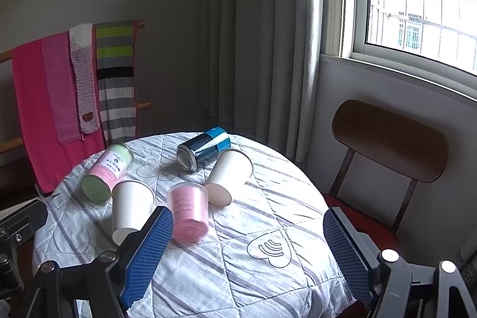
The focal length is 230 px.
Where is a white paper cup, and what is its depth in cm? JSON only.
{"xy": [233, 168], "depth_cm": 38.4}
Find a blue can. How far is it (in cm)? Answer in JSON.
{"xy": [204, 148], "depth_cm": 46.3}
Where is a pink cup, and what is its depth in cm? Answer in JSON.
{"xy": [187, 198], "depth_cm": 30.5}
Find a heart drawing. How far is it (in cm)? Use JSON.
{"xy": [270, 247], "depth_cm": 29.9}
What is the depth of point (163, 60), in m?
1.375
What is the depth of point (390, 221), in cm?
73.7
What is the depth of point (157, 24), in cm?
125.4
